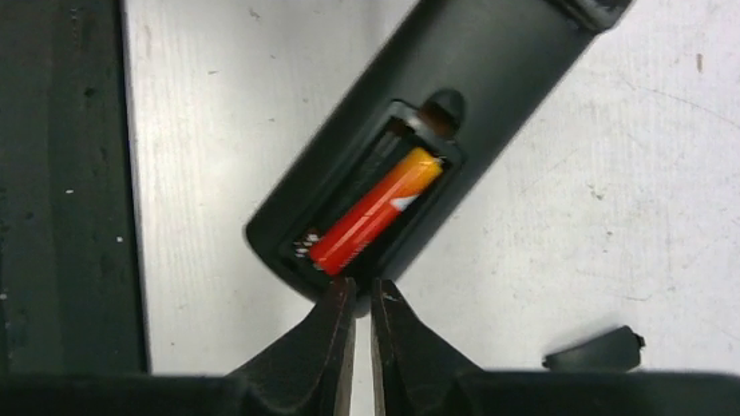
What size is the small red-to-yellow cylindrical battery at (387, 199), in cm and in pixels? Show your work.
True span ≈ 4.3 cm
Edge pixels: (319, 265), (433, 156)
Span in pixels = √((433 - 319)² + (265 - 156)²) = 158 px
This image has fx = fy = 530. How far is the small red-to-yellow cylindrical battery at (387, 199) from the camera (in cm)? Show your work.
Distance from the camera = focal length · true span / span in pixels = 530 · 4.3 / 158 = 14.4 cm
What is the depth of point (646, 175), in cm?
32.9
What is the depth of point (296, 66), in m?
0.29
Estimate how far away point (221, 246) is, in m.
0.28
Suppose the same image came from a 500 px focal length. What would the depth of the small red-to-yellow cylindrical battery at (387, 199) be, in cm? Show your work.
Distance from the camera = focal length · true span / span in pixels = 500 · 4.3 / 158 = 13.6 cm
